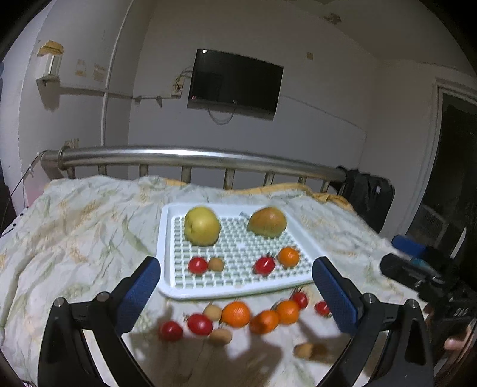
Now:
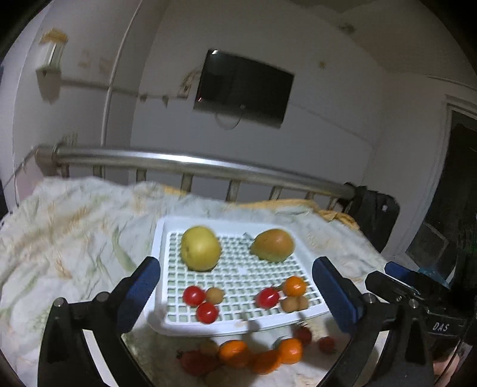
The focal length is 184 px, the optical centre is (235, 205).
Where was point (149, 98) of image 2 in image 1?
[143, 99]
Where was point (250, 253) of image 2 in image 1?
[247, 230]
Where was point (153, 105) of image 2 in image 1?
[148, 106]
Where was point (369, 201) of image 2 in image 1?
[362, 183]
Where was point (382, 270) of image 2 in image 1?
[376, 246]
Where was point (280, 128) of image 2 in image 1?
[273, 120]
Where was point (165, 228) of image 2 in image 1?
[170, 214]
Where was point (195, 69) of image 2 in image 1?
[186, 68]
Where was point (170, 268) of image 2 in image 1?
[176, 246]
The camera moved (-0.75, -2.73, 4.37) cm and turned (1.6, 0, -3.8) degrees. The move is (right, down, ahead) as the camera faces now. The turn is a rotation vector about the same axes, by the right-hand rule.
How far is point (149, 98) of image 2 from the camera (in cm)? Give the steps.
Match in image 1: (143, 99)
Lens distortion: too large to triangulate
Estimated depth ≈ 117.1 cm
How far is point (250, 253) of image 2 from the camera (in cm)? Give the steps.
Match in image 1: (247, 230)
Lens distortion: small
With the camera's turn undone = (247, 230) rotated by (-1.6, 0, 3.8) degrees = (245, 236)
Shift in y = 236 - 253 = -17 px
Pixels from centre = 236 - 205 = 31 px
Depth = (focal length · move down - pixels from centre · move ahead) / shift = (184 · (-2.73) - 31 · 4.37) / (-17) = (-502.32 - 135.47) / (-17) = -637.79 / (-17) = 37.5 cm
